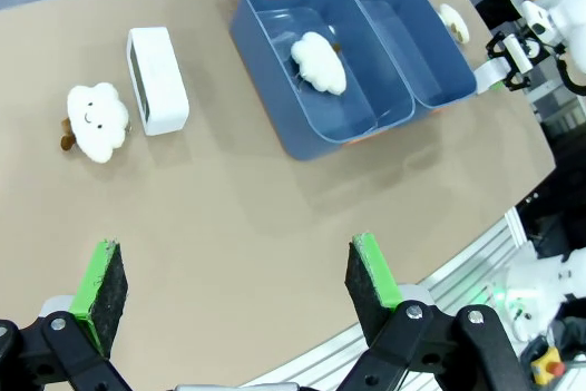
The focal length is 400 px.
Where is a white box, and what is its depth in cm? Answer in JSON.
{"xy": [156, 80], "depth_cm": 47.2}
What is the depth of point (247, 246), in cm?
50.3
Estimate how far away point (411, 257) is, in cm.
57.4
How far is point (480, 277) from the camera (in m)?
0.79
